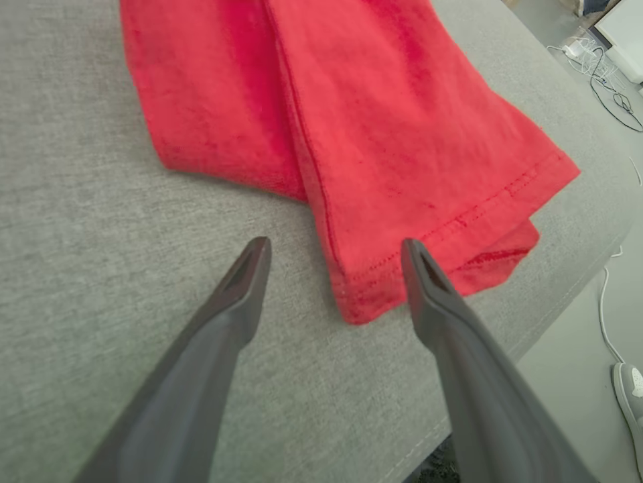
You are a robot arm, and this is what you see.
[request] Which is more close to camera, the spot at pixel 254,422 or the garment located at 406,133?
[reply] The spot at pixel 254,422.
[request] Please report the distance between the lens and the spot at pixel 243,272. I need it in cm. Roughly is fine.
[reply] About 9 cm.
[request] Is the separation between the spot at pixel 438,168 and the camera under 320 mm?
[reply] Yes.
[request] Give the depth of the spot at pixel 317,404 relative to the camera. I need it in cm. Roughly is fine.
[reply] About 12 cm.
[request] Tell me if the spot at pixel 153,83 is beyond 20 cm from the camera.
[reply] No.
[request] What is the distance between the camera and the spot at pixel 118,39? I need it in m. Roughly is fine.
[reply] About 0.12 m.
